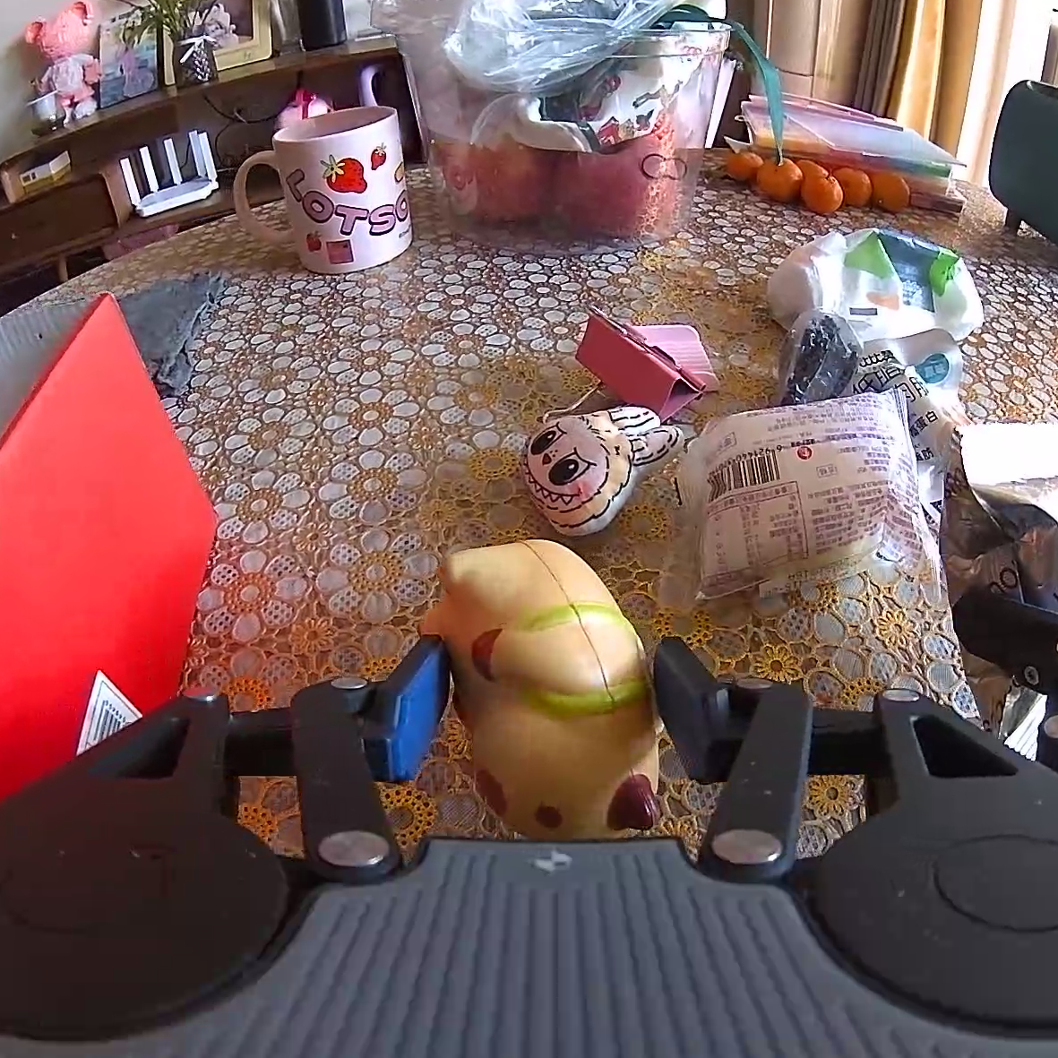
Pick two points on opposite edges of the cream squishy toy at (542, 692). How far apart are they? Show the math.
Actual size ≈ 4.1 cm
Edge pixels: (461, 721), (646, 656)
Size in the image = √((646 - 461)² + (721 - 656)²) = 196 px
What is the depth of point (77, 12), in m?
1.136
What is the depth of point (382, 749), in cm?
9.5
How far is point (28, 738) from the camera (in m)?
0.113
